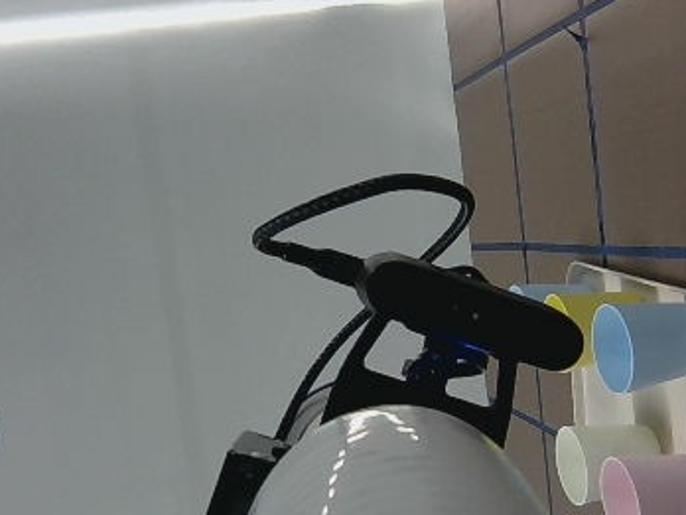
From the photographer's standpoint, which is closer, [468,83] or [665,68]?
[665,68]

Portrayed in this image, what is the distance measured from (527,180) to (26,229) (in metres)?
1.188

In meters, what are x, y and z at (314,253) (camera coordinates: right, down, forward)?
(-0.011, -0.001, 0.340)

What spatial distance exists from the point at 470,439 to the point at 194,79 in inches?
73.03

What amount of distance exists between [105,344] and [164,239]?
0.850ft

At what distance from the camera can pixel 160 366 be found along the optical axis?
198.7cm

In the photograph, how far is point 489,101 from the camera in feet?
4.093

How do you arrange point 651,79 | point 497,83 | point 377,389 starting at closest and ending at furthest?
1. point 377,389
2. point 651,79
3. point 497,83

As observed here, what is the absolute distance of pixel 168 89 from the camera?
1947 mm

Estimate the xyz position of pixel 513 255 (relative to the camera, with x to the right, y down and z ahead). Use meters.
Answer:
(0.228, -0.002, 1.229)

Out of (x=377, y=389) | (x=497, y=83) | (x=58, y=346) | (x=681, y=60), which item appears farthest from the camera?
(x=58, y=346)

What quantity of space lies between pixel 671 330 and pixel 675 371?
0.036 meters

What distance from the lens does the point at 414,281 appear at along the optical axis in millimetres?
326

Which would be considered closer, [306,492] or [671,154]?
[306,492]

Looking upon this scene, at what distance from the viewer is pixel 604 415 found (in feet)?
3.231

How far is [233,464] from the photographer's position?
9.70 inches

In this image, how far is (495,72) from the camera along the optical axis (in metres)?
1.216

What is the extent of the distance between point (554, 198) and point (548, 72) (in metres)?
0.141

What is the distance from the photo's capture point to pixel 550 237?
3.565 feet

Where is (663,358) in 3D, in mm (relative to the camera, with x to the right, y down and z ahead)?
(256, 80, 726)

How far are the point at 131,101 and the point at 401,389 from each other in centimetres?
172.1

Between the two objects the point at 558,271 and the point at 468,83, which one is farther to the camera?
the point at 468,83

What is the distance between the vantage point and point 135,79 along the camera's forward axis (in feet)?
6.354
